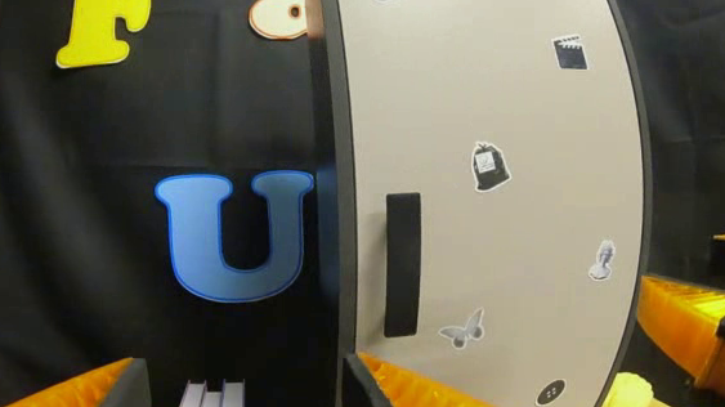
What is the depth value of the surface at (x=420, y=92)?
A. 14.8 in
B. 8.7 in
A

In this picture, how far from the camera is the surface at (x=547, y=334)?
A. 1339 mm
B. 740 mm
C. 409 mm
C

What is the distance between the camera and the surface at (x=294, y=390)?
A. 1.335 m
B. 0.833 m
B

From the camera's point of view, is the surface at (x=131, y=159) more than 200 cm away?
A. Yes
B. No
B

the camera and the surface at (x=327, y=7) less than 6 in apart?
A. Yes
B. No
B

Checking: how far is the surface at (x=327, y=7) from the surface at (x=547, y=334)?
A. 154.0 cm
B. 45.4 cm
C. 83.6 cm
B

